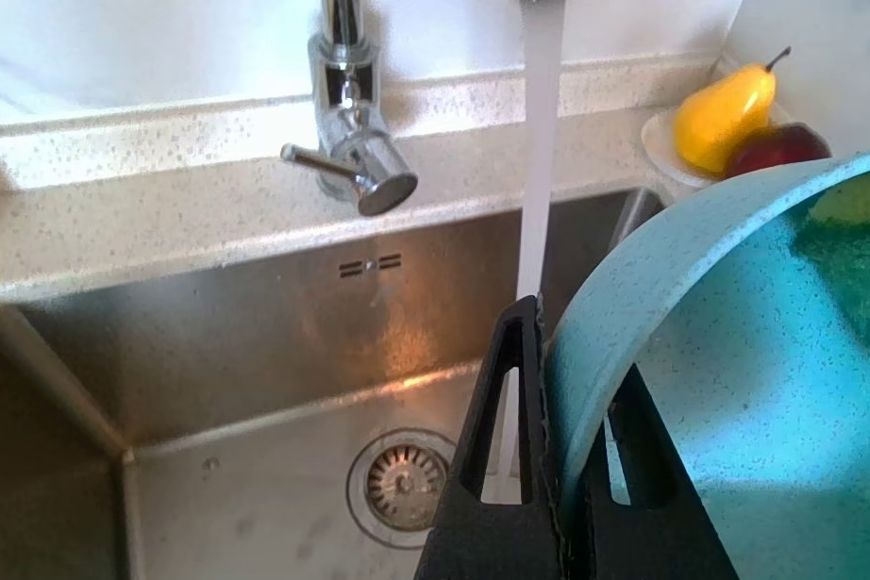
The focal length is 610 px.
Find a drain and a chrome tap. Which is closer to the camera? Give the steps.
Drain: at (397, 472), depth ≈ 56.2 cm
Chrome tap: at (368, 177), depth ≈ 38.7 cm
Comparison: 38.7 < 56.2
Closer: chrome tap
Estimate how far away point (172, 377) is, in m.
0.489
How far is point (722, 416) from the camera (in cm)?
18.7
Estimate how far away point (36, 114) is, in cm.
41.1
